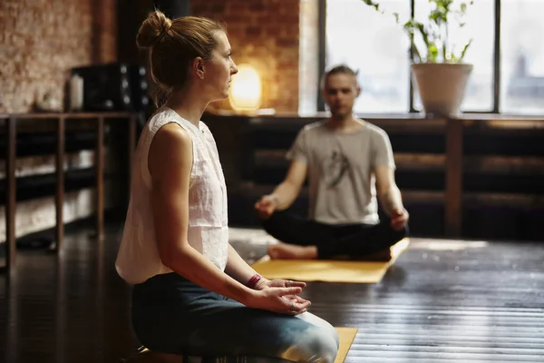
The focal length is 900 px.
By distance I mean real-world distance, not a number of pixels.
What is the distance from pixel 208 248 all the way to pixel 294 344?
0.29 m

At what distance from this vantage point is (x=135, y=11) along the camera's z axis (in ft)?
21.7

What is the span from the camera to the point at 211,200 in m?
2.05

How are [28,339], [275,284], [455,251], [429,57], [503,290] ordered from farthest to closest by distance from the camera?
[429,57]
[455,251]
[503,290]
[28,339]
[275,284]

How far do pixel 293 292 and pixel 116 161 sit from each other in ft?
15.6

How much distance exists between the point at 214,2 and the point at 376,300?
3.86 meters

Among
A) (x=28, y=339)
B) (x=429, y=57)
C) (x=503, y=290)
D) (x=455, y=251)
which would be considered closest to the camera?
(x=28, y=339)

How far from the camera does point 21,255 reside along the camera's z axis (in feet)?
15.9

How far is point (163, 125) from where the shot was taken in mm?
1980

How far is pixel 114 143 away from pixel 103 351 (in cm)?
384

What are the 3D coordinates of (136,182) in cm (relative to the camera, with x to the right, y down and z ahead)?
(-30, 0, 203)

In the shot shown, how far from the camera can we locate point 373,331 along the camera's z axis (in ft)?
10.4

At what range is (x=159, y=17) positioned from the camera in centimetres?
203

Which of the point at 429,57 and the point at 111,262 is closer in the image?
the point at 111,262

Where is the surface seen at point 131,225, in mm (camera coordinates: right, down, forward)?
(-320, 100, 2045)

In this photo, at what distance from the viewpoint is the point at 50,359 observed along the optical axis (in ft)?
9.07

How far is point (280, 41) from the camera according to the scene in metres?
6.83

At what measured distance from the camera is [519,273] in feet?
14.5

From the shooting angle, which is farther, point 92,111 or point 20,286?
point 92,111

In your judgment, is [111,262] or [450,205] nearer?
[111,262]

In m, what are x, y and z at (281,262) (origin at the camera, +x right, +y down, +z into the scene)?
(0.05, 0.41, 4.54)

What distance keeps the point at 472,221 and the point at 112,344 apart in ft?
12.3

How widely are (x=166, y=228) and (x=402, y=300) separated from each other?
6.51ft
